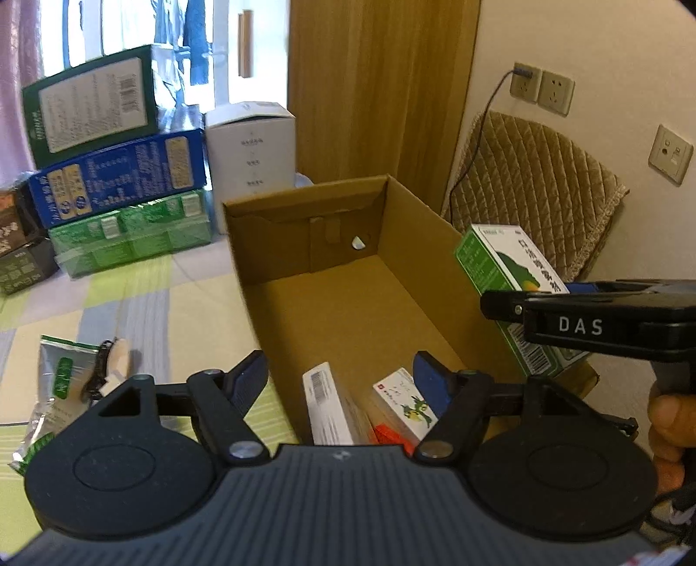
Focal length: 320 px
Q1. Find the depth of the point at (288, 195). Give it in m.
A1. Approximately 0.350 metres.

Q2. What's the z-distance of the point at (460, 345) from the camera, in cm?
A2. The depth is 34.5 centimetres.

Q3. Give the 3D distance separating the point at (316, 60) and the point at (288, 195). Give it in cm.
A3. My estimate is 38.5 centimetres.

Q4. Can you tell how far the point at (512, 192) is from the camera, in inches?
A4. Close to 25.6 inches.

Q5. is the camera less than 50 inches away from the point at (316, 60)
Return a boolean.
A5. true

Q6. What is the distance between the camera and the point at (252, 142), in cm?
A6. I'd estimate 42.2 centimetres.

